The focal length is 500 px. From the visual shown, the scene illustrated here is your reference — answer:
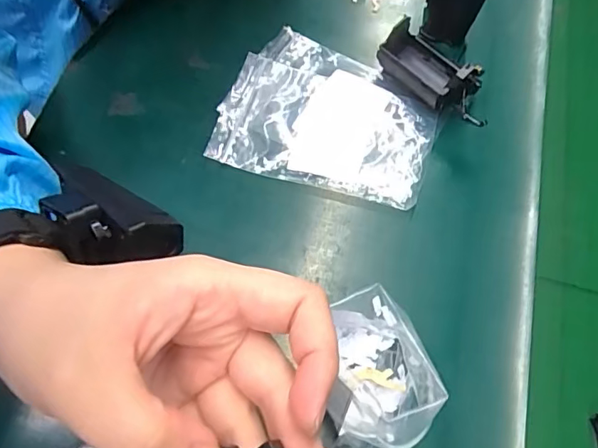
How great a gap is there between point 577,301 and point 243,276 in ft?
0.841

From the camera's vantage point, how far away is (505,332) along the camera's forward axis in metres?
0.295

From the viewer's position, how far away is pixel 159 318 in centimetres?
16.2

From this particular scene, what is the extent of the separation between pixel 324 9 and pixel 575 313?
0.309m

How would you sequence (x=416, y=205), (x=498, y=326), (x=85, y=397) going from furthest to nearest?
(x=416, y=205), (x=498, y=326), (x=85, y=397)

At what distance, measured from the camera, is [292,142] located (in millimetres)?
354

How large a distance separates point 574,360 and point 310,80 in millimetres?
268

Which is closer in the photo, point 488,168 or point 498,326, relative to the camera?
point 498,326

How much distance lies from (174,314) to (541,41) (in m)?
0.394

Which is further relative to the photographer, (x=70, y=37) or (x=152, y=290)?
(x=70, y=37)

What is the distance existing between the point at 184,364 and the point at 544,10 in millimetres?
424

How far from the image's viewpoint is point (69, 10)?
40.5 cm

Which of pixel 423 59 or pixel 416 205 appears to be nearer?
pixel 416 205

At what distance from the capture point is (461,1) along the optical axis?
412 mm

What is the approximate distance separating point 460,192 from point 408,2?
19.6 cm

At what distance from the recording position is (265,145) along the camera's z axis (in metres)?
0.351

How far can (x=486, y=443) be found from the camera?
0.879 ft

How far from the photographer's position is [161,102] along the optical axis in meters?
0.369

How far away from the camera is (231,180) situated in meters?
0.341

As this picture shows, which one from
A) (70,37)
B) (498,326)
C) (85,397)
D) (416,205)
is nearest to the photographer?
(85,397)

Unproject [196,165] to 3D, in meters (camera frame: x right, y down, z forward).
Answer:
(-0.071, -0.041, 0.344)

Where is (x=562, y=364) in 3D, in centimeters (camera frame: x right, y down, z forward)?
(17.1, 9.1, 32.0)

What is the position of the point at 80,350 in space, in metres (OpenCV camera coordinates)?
(-0.067, 0.039, 0.153)
